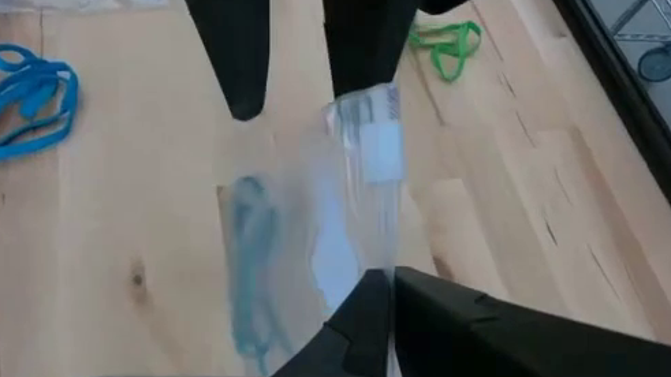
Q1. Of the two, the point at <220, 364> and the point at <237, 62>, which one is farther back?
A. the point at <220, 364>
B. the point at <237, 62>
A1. A

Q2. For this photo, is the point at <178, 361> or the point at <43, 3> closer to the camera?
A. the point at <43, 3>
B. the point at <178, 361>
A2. B

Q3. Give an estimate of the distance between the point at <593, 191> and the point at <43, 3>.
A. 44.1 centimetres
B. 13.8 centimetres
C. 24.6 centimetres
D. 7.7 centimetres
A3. A

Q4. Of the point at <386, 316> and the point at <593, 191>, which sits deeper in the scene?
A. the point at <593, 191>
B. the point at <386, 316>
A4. A

